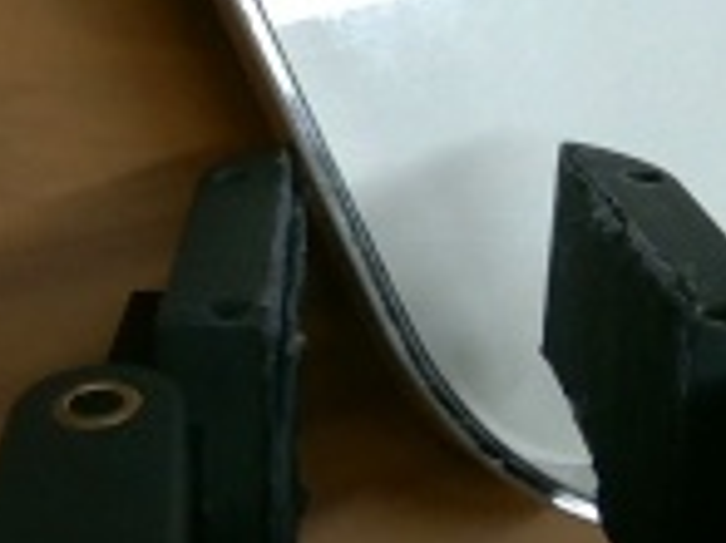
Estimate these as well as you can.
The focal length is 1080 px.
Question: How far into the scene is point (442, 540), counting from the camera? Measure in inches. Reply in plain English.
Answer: From where the picture was taken, point (442, 540) is about 4.7 in away.

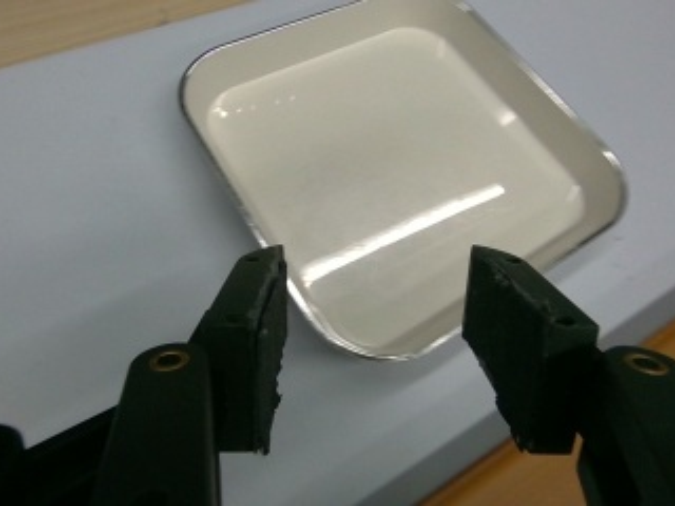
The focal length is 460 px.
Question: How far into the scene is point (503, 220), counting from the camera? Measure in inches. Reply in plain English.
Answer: From where the picture was taken, point (503, 220) is about 8.1 in away.

